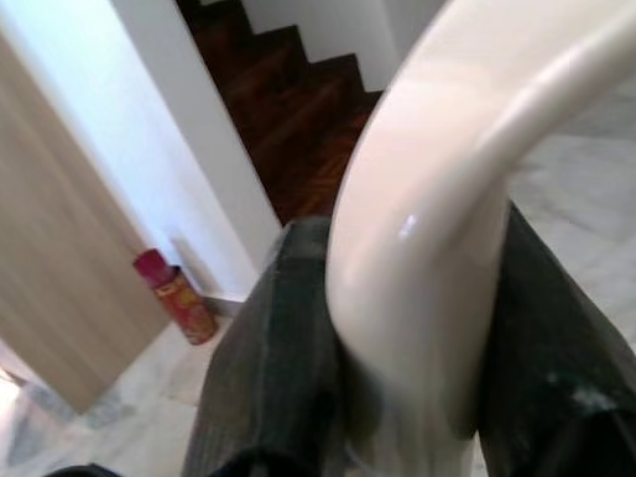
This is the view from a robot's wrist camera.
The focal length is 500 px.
Input: Quick one: depth of point (355, 444) (millimeters)? Format: JSON
Output: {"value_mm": 71}
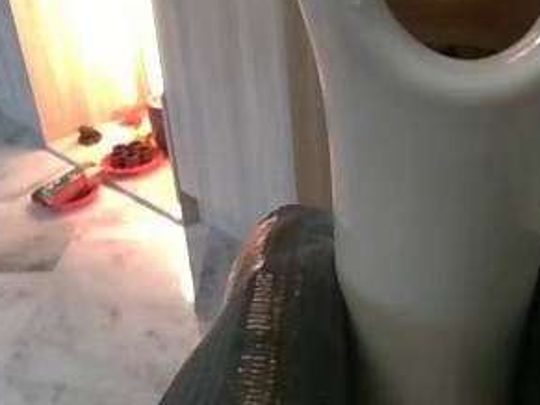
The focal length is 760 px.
Input: Quick one: depth of point (487, 383) (millimeters)? Format: JSON
Output: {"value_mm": 75}
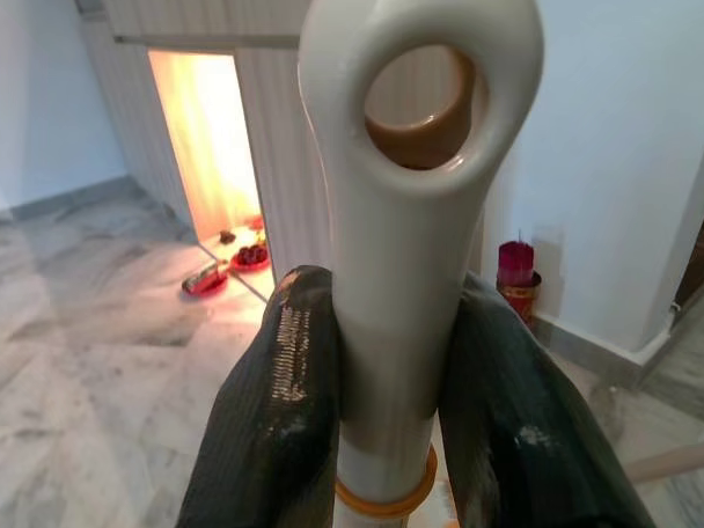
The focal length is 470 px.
Input: Quick one: depth of point (515, 291) (millimeters)? Format: JSON
Output: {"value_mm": 1026}
